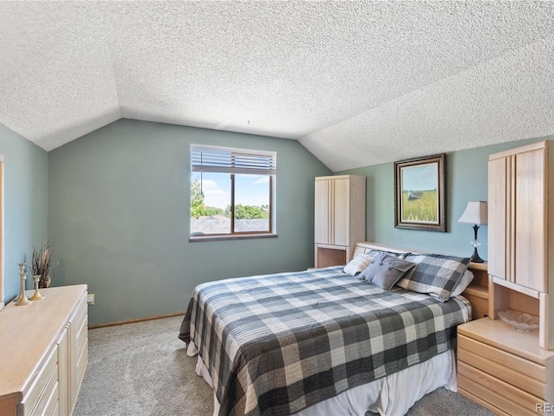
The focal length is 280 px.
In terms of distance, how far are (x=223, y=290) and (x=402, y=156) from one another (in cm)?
271

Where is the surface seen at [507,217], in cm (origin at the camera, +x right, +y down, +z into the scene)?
(176, 7, 204)

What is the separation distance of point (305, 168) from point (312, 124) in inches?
41.5

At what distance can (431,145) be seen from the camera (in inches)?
120

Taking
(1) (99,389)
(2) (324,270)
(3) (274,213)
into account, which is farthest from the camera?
(3) (274,213)

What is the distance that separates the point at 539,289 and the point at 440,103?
1.64m

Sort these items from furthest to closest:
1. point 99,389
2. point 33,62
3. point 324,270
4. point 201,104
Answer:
point 324,270
point 201,104
point 99,389
point 33,62

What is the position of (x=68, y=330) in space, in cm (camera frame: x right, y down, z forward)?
(-136, 80, 187)

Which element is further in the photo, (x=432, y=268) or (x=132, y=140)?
(x=132, y=140)

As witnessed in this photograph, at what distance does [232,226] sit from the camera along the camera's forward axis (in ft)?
13.4

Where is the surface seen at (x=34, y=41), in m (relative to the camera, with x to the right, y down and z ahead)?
(-1.19, -0.82, 1.41)

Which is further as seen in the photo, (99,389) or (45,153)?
(45,153)

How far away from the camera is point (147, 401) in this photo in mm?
2050

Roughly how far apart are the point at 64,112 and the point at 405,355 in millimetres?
3305

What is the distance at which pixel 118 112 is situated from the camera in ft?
10.4

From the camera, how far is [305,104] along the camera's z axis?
9.40 ft

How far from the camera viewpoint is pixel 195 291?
9.01 ft

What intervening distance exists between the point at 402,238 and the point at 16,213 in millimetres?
4010

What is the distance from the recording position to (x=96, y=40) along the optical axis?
159 centimetres

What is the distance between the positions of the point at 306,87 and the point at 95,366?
3.10 meters

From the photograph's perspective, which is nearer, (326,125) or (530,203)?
(530,203)

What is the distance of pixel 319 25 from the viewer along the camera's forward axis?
5.20 ft

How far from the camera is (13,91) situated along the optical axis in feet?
5.63
